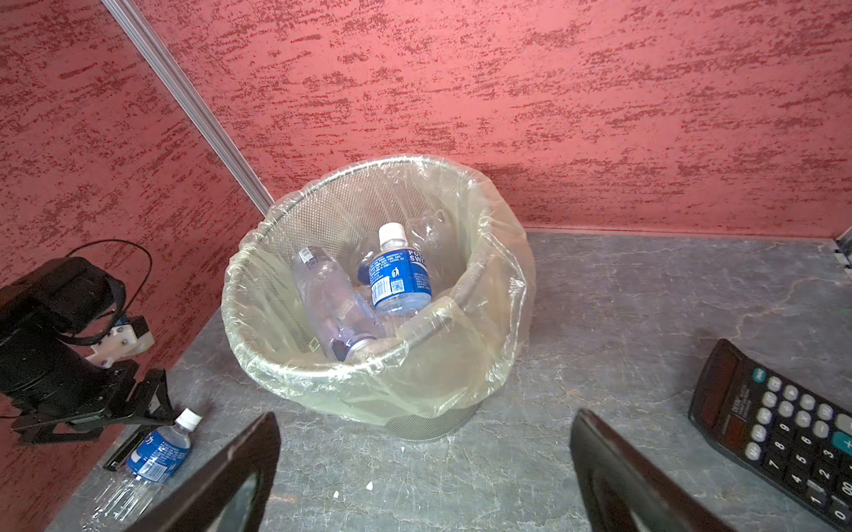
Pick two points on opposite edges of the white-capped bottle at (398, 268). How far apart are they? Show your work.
True span ~ 5.8 cm
Edge pixels: (370, 273), (425, 265)
Span in pixels = sqrt((425 - 370)**2 + (273 - 265)**2) = 56 px
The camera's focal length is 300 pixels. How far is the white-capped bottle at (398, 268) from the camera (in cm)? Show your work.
Depth = focal length * true span / span in pixels = 300 * 5.8 / 56 = 31.1 cm
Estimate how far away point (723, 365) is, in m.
0.359
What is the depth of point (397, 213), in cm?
40.6
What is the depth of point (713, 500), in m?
0.317
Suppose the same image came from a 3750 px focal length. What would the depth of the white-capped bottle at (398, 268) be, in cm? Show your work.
Depth = focal length * true span / span in pixels = 3750 * 5.8 / 56 = 388.4 cm
